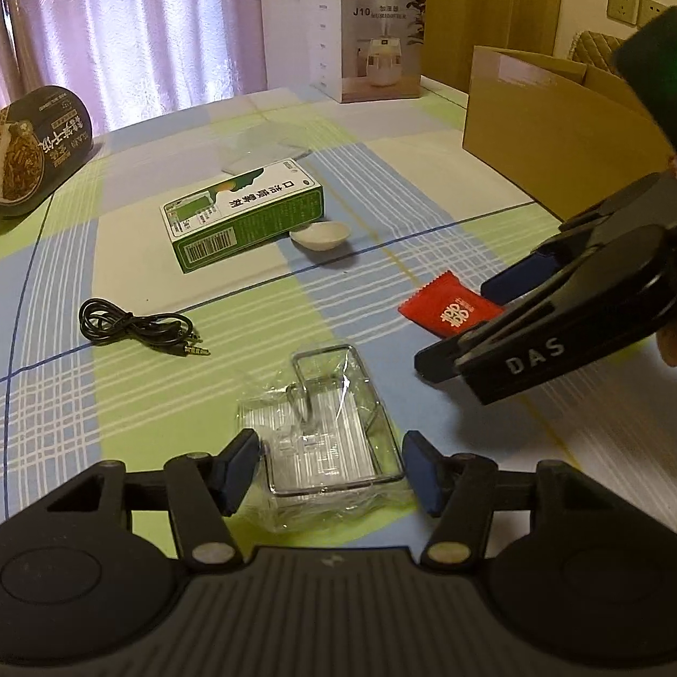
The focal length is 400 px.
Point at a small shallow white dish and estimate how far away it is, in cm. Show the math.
Pixel: (320, 237)
Edges: (293, 241), (350, 232)
Size in the image = √((350 − 293)² + (241 − 232)²) = 58 px
True size ≈ 3.9 cm
Distance = focal length × true size ÷ size in the image = 400 × 3.9 ÷ 58 = 26.9 cm
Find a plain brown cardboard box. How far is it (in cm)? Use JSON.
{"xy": [549, 132], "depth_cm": 28.5}
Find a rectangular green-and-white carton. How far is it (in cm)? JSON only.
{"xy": [246, 212], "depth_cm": 26.3}
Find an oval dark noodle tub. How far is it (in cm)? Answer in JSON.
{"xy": [24, 151], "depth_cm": 32.0}
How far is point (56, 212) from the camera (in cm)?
34.4
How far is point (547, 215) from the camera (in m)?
0.327
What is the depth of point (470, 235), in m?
0.300
